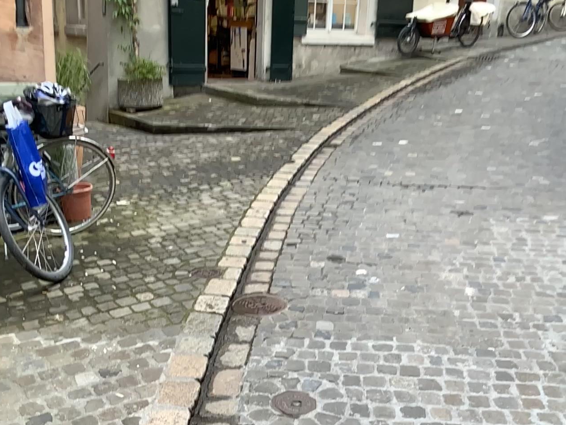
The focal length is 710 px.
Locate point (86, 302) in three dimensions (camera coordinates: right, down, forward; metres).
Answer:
(-1.04, 0.47, 3.71)

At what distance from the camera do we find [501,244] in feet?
15.4

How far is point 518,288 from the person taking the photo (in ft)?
13.1

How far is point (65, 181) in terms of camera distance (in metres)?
4.63

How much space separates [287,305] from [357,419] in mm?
1127

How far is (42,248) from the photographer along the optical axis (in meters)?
4.47

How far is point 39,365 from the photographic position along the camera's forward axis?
305 cm

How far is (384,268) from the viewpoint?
4.28 metres

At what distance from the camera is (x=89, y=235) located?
15.6ft

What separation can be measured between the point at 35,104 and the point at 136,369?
77.5 inches

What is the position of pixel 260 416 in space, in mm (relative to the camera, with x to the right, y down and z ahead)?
(-87, 791, 2743)

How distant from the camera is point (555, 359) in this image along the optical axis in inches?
126

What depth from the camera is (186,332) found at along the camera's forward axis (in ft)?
11.0

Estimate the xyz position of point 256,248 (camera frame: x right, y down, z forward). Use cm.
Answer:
(-17, 23, 457)
